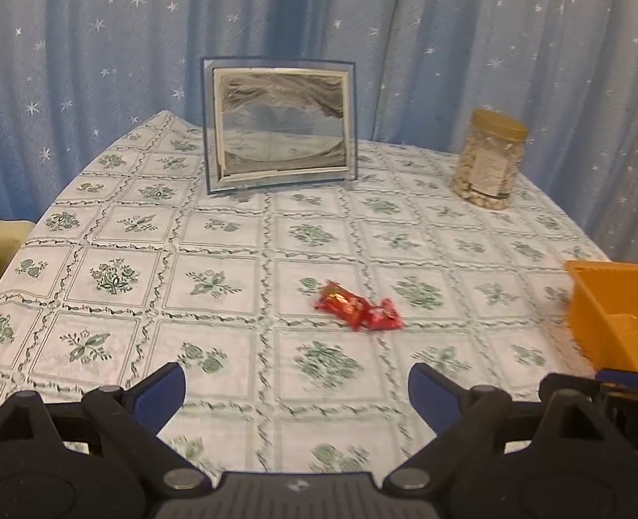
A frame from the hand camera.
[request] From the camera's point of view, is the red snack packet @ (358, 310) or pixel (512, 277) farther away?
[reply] That would be pixel (512, 277).
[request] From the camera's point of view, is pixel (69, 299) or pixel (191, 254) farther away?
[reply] That would be pixel (191, 254).
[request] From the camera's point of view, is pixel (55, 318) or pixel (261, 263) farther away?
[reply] That would be pixel (261, 263).
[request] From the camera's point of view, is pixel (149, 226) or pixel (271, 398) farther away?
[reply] That would be pixel (149, 226).
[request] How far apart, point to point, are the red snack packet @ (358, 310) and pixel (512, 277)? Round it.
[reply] 9 inches
